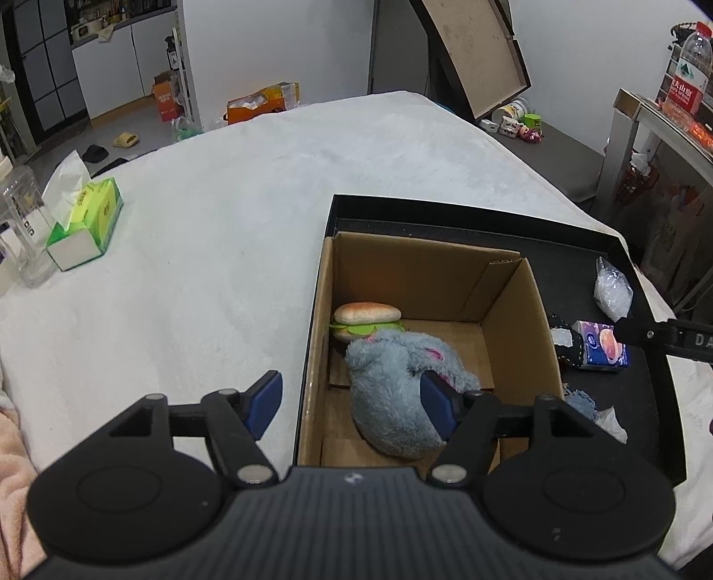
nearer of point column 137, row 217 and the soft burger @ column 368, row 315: The soft burger @ column 368, row 315.
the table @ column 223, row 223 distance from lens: 15.6 inches.
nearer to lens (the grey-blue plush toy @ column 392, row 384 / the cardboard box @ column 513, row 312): The grey-blue plush toy.
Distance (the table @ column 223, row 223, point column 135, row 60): 93.7 inches.
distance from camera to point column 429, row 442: 7.2 inches.
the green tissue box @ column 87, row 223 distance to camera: 13.1 inches.
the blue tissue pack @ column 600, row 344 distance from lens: 10.8 inches.
